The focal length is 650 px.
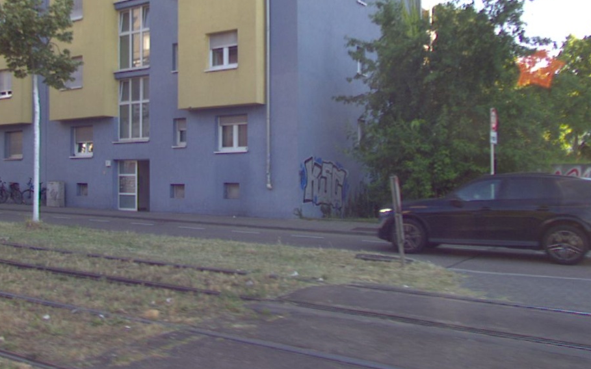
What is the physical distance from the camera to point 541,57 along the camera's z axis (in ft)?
65.3

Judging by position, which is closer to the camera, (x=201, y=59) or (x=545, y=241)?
(x=545, y=241)

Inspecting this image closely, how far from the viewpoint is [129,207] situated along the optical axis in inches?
996

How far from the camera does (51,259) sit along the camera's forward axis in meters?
9.80

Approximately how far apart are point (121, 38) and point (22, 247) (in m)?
16.4

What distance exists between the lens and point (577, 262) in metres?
12.8

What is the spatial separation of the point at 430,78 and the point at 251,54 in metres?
5.91

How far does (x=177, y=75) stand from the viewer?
77.9 ft

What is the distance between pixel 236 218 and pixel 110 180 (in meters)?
6.74

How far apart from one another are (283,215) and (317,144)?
2696 mm

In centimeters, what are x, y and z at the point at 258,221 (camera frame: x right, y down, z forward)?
(-122, 116, 2074)

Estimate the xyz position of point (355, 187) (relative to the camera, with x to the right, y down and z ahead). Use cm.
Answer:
(217, 11, 2507)

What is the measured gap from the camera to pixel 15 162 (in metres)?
28.5

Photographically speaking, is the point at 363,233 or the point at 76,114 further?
the point at 76,114

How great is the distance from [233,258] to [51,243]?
394 centimetres

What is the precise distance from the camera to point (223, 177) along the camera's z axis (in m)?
22.7

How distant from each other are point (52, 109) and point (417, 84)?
15166mm

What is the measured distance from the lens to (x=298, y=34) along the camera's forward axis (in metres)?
21.2

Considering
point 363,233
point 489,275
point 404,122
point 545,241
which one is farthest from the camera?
point 404,122

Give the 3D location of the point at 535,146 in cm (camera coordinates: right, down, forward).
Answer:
(671, -108, 1963)

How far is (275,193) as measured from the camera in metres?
21.7

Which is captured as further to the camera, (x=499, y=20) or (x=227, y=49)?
(x=227, y=49)

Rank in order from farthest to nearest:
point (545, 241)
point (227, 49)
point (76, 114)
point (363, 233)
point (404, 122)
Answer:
point (76, 114), point (227, 49), point (404, 122), point (363, 233), point (545, 241)
